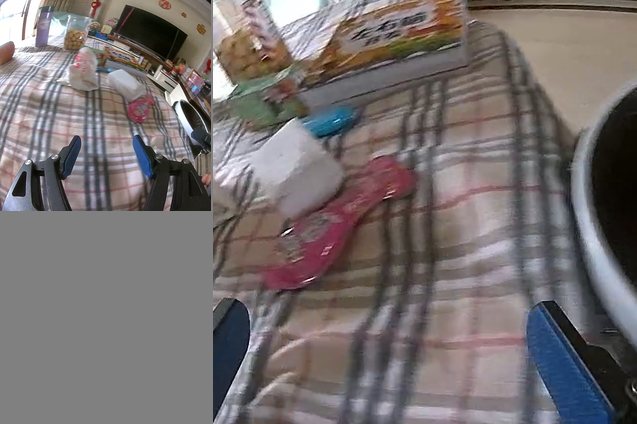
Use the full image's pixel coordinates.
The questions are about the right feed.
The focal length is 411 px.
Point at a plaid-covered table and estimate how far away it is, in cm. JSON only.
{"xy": [376, 368], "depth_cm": 16.5}
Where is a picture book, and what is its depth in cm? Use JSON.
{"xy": [396, 39], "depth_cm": 37.3}
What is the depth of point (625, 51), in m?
1.096
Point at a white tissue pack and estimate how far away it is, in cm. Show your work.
Pixel: (299, 165)
Endpoints: (266, 197), (324, 148)
Span in the image = √((324 − 266)² + (197 − 148)²) = 76 px
Physical span ≈ 4.8 cm
Distance from the camera = focal length × physical span / span in the image = 411 × 4.8 / 76 = 26.0 cm
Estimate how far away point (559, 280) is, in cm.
14.7
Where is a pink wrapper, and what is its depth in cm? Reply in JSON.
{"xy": [339, 225], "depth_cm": 22.7}
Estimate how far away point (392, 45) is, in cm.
36.1
